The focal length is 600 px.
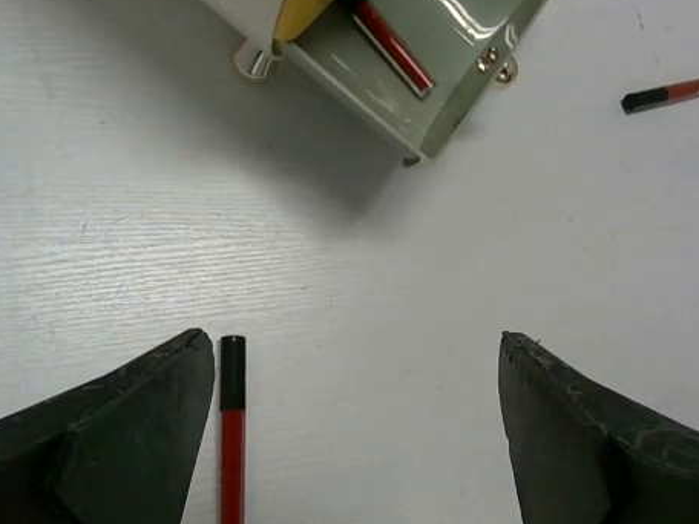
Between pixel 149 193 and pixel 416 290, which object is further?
pixel 416 290

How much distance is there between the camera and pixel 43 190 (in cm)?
31.1

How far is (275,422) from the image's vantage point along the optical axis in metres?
0.33

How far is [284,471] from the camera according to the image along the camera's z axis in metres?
0.32

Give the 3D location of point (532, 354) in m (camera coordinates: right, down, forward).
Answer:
(0.037, 0.019, 0.121)

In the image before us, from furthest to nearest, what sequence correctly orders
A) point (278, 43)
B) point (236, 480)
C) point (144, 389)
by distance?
point (236, 480)
point (278, 43)
point (144, 389)

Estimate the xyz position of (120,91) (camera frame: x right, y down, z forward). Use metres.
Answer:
(-0.125, -0.093, 0.335)

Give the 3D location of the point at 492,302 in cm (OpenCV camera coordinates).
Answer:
(9.4, 2.7, 38.8)

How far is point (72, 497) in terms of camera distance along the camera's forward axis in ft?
0.27

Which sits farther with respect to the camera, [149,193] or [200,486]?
[149,193]

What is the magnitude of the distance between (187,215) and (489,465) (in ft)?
0.76

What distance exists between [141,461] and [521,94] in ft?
1.31

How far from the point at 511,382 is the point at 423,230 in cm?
25.4

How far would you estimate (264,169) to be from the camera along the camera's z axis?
0.35 m

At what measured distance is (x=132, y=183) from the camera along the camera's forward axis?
0.33m

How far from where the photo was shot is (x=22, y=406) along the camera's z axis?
0.29m

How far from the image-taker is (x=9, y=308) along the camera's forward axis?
0.29 m

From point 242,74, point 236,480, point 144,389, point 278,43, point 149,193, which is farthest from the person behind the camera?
point 242,74

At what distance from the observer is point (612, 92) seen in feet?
1.53

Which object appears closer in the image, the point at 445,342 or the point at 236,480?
the point at 236,480

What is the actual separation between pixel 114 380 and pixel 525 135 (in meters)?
0.38

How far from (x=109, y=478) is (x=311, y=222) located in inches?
10.62

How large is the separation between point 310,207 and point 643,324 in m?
0.26
